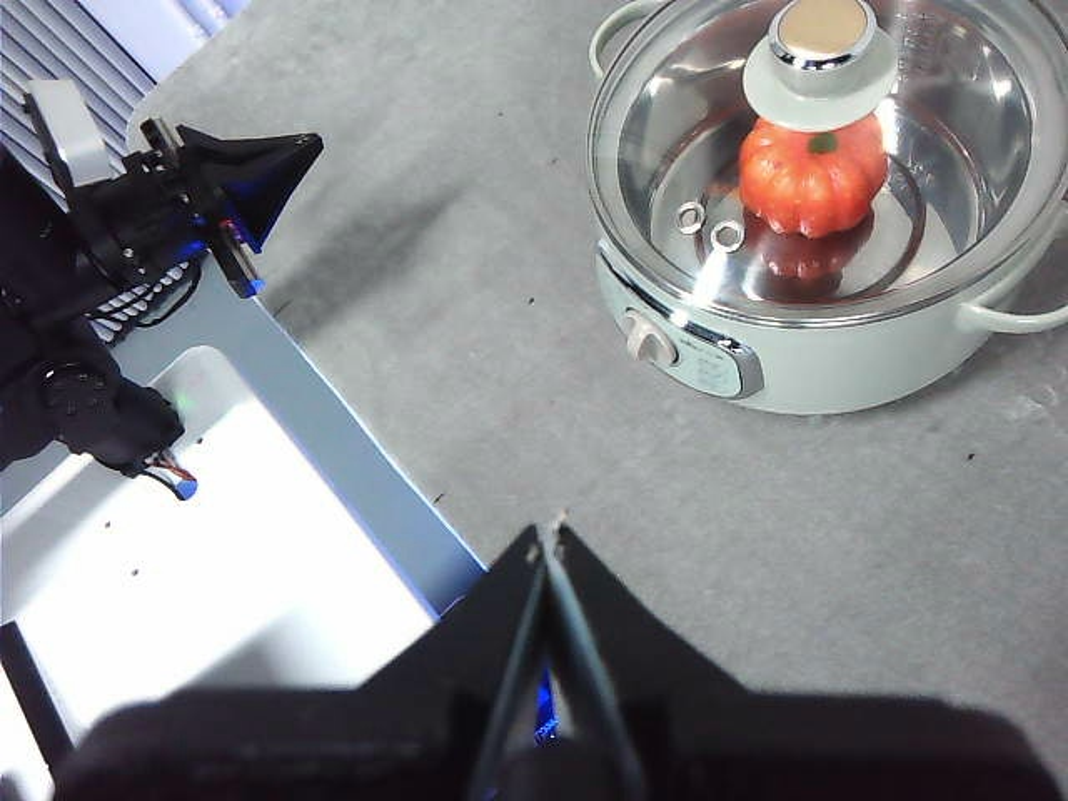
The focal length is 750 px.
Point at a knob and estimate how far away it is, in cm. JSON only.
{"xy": [646, 341], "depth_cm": 41.2}
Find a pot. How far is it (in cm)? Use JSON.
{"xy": [873, 312], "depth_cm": 34.1}
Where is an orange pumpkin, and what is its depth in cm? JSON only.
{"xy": [810, 184], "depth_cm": 41.3}
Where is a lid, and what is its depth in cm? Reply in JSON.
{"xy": [973, 117], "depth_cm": 41.8}
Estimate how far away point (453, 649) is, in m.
0.09
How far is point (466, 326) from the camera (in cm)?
55.4
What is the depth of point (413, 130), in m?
0.64
